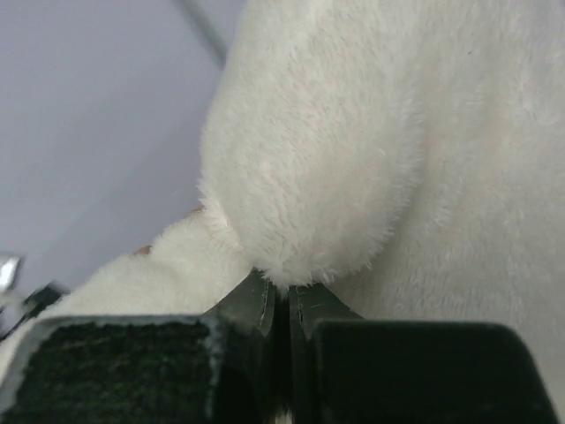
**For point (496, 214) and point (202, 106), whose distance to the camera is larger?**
The more distant is point (202, 106).

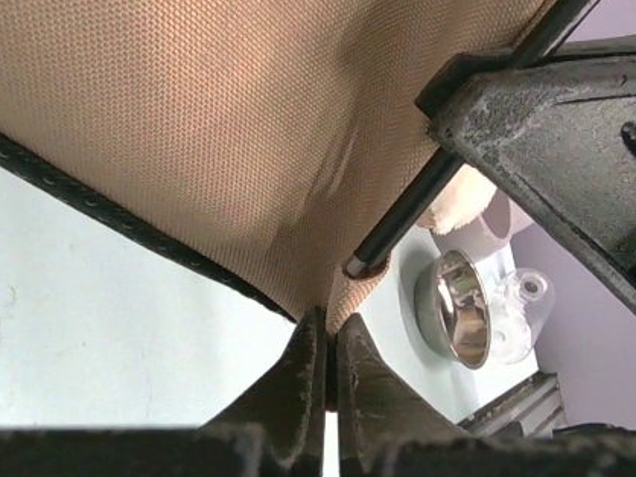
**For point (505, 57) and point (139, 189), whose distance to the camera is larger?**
The more distant is point (139, 189).

